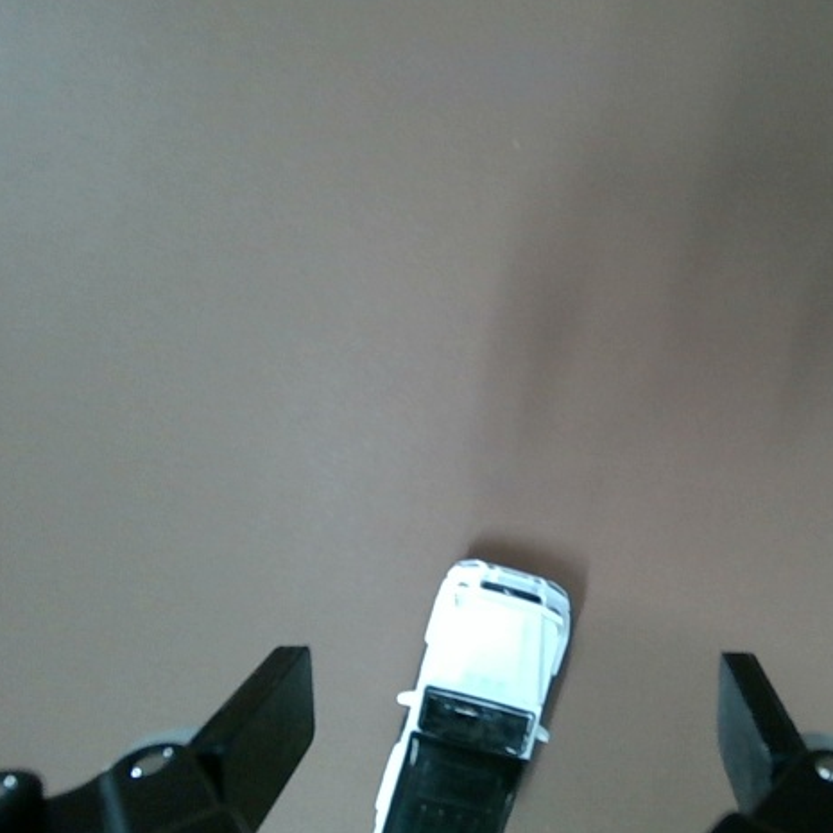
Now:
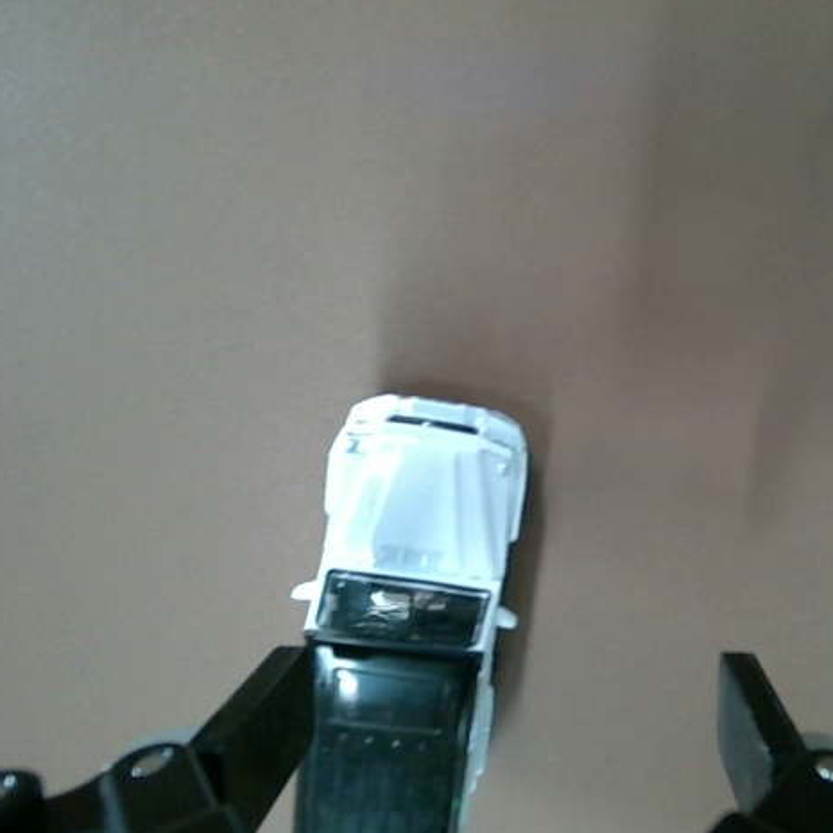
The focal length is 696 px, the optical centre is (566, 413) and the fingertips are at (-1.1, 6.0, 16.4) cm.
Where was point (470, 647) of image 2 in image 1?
[519, 754]
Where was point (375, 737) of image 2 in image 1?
[445, 810]
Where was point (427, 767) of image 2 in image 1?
out of view
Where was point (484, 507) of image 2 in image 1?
[539, 655]
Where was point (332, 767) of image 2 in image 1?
[413, 827]
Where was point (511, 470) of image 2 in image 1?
[561, 631]
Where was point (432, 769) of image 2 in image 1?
out of view
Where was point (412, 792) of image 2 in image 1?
out of view
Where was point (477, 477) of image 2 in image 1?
[537, 635]
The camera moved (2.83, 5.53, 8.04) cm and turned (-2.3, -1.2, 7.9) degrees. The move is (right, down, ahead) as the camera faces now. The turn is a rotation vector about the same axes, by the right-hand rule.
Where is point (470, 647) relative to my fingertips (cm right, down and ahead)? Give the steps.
Match in image 1: (519, 754)
Lens distortion: small
With the camera's turn undone = (519, 754) rotated by (2.3, 1.2, -7.9) degrees = (579, 722)
Shift in x = 579 - 470 = 109 px
Pixels from centre = 579 - 566 = 13 px
Depth = (focal length * move right - pixels from centre * move ahead) / shift = (696 * 2.83 - 13 * 8.04) / 109 = (1969.68 - 104.52) / 109 = 1865.16 / 109 = 17.1 cm
Right of the camera = (x - centre x) * depth / focal length = (470 - 566) * 17.1 / 696 = -2.4 cm
Down from the camera = (y - centre y) * depth / focal length = (647 - 413) * 17.1 / 696 = 5.7 cm
Offset = (right, down, depth) - fingertips = (-2.4, 5.7, 17.1) - (-1.1, 6.0, 16.4) = (-1.3, -0.3, 0.7) cm
Between the fingers? maybe
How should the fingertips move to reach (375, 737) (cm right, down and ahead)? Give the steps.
Match in image 1: (445, 810)
Lens distortion: small
With the camera's turn undone = (445, 810) rotated by (2.3, 1.2, -7.9) degrees = (515, 784)
Shift in x = 515 - 375 = 140 px
Pixels from centre = 515 - 566 = -51 px
Depth = (focal length * move right - pixels from centre * move ahead) / shift = (696 * 2.83 - (-51) * 8.04) / 140 = (1969.68 - (-410.04)) / 140 = 2379.72 / 140 = 17.0 cm
Right of the camera = (x - centre x) * depth / focal length = (375 - 566) * 17.0 / 696 = -4.7 cm
Down from the camera = (y - centre y) * depth / focal length = (737 - 413) * 17.0 / 696 = 7.9 cm
Offset = (right, down, depth) - fingertips = (-4.7, 7.9, 17.0) - (-1.1, 6.0, 16.4) = (-3.6, 1.9, 0.6) cm
Between the fingers? no
